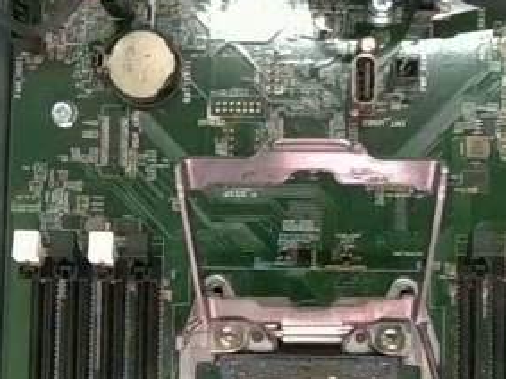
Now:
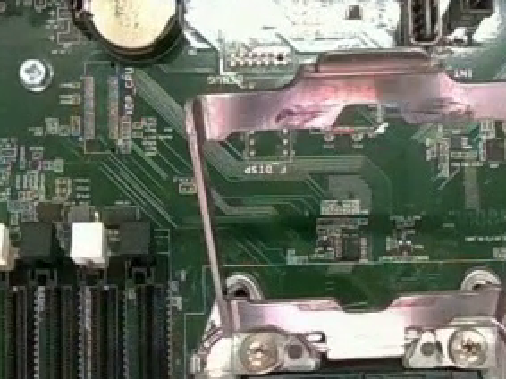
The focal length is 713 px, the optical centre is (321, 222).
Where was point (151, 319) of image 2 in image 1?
[146, 307]
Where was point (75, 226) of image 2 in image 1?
[92, 234]
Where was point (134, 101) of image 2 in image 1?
[140, 137]
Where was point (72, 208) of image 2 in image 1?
[89, 219]
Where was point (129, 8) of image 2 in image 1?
[138, 66]
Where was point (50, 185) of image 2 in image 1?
[73, 200]
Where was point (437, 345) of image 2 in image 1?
[367, 336]
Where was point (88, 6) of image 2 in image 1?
[106, 63]
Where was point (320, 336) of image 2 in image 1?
[277, 325]
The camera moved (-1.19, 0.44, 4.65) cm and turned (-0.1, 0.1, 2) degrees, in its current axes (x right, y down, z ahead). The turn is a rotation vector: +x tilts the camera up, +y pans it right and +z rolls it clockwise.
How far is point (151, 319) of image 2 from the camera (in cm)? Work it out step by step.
Same point in image 1: (146, 307)
Lens distortion: small
Without the rotation = (146, 307) rotated by (0.1, -0.1, -2) degrees = (148, 312)
Shift in y = 312 − 319 = -7 px, too small to triangulate
Depth by eye ≈ 16.0 cm
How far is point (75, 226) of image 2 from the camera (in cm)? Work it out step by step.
Same point in image 1: (92, 234)
Lens distortion: small
Without the rotation = (92, 234) rotated by (0.1, -0.1, -2) degrees = (91, 241)
Shift in x = 91 − 75 = 16 px
Pixels from centre = 91 − 321 = -230 px
Depth = (focal length × move right − pixels from centre × move ahead) / shift = (713 × (-1.19) − (-230) × 4.65) / 16 = (-848.47 − (-1069.5)) / 16 = 221.03 / 16 = 13.8 cm
